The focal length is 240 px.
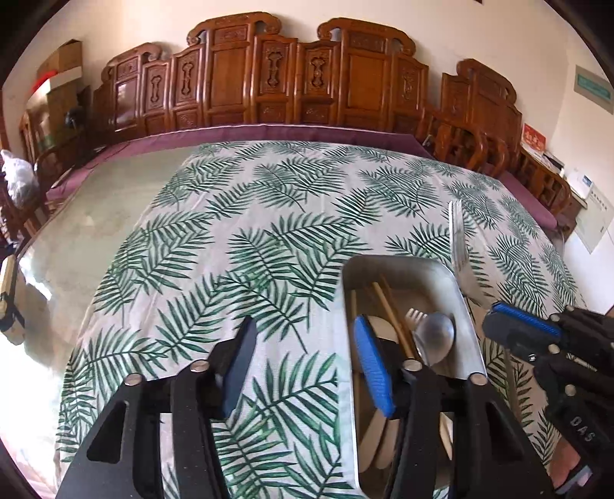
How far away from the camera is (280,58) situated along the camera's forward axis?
0.842 metres

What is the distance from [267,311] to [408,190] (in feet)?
1.152

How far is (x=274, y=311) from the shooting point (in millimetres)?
230

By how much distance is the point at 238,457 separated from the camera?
133mm

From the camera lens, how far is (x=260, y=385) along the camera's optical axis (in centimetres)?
17.9

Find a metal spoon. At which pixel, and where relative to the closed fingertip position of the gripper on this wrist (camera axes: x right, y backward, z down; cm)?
(436, 338), offset (11.7, -5.2, 3.5)

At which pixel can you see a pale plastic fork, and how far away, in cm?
[416,319], 19.4 cm

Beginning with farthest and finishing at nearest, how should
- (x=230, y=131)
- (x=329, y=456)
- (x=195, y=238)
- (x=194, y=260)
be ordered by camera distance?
(x=230, y=131) > (x=195, y=238) > (x=194, y=260) > (x=329, y=456)

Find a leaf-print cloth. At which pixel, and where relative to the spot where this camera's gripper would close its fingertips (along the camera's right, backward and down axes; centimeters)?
[269, 238], offset (-4.8, -16.9, -6.4)

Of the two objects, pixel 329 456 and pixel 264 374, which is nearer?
pixel 329 456

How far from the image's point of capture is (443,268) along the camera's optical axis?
0.697 ft

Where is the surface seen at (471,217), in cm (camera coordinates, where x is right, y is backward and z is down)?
(32.9, -38.2, -8.9)

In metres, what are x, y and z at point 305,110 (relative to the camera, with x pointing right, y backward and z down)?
(-0.005, -1.005, -0.752)

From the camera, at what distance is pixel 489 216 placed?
40.0 cm

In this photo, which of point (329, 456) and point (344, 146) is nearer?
point (329, 456)

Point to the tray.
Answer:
[453,286]

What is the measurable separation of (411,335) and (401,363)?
12.8 cm

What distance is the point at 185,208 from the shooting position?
0.339m

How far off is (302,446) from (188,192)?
40.6 centimetres

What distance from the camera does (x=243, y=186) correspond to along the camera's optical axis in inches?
15.19

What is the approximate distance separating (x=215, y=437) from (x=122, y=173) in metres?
0.627
